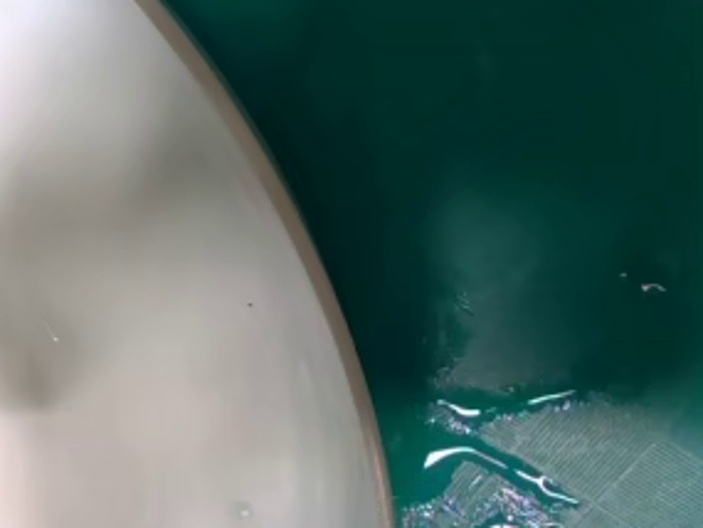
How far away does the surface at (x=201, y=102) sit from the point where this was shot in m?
0.09
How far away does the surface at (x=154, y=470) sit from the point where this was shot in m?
0.11
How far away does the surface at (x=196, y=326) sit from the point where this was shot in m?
0.10
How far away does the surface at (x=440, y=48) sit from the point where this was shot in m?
0.09
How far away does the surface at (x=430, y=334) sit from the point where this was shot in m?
0.10
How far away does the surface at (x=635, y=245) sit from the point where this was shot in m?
0.09
